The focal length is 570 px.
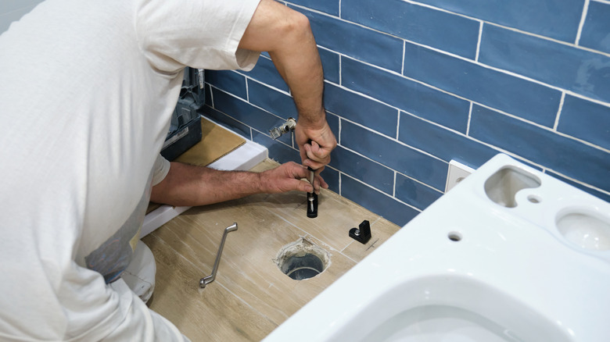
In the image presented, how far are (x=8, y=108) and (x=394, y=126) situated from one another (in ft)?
2.40

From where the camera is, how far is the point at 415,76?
1.11 metres

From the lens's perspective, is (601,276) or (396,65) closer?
(601,276)

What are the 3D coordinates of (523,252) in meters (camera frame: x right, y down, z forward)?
(0.30, 0.11, 0.78)

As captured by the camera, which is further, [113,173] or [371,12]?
[371,12]

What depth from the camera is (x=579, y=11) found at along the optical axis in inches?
32.8

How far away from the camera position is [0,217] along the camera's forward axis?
2.64 ft

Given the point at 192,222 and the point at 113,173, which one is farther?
the point at 192,222

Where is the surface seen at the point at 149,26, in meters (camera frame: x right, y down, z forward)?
(-0.25, -0.23, 0.92)

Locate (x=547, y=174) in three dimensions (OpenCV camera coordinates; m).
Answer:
(0.40, 0.01, 0.95)

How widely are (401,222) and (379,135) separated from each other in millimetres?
239

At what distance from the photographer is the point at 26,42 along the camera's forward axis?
2.92 feet

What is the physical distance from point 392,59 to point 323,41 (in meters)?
0.18

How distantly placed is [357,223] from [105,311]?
0.67 meters

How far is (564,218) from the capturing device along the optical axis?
2.82 feet

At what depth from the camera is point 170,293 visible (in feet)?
4.16

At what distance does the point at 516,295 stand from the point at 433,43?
499 millimetres

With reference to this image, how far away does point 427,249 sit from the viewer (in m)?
0.79

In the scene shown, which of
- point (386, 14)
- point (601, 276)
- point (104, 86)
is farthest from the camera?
point (386, 14)

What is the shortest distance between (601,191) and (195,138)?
3.50 feet

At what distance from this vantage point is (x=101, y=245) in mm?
991

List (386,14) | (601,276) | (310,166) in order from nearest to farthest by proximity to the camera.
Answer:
(601,276) → (386,14) → (310,166)

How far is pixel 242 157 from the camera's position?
1.60 meters
